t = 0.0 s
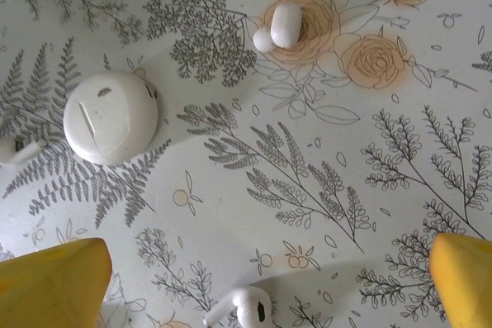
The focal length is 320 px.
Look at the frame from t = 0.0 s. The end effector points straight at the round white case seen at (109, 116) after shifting 7.6 centimetres to the left and 1.1 centimetres up.
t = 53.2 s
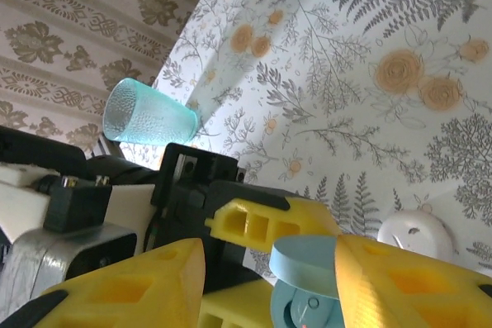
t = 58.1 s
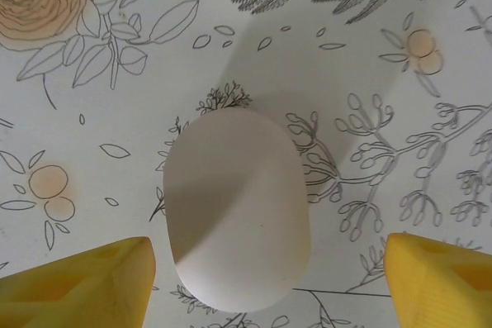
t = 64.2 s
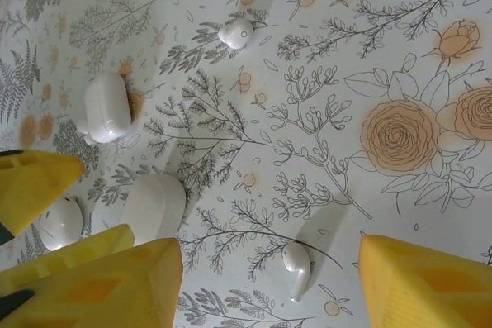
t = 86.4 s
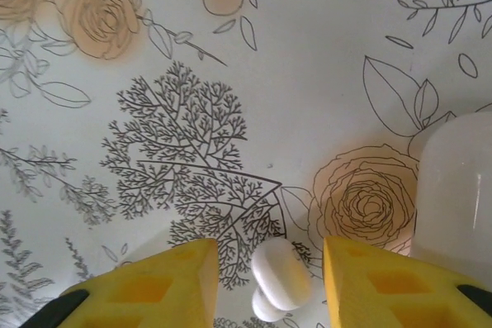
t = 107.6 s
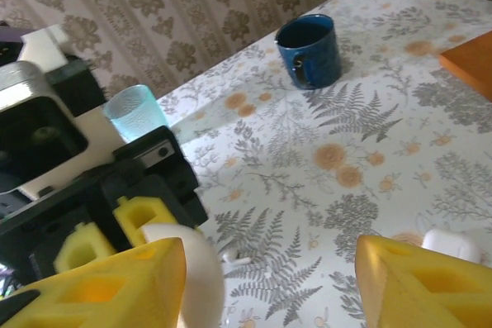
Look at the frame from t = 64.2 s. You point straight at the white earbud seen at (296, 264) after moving 1.6 centimetres to the right and 7.5 centimetres down.
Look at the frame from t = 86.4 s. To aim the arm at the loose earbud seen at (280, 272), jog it 0.3 centimetres to the right and 1.0 centimetres down.
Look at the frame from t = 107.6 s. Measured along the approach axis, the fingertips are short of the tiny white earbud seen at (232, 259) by 19.1 centimetres.
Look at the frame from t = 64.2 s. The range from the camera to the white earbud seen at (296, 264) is 18.2 centimetres.
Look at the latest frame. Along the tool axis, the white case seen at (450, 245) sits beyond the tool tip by 13.7 centimetres.
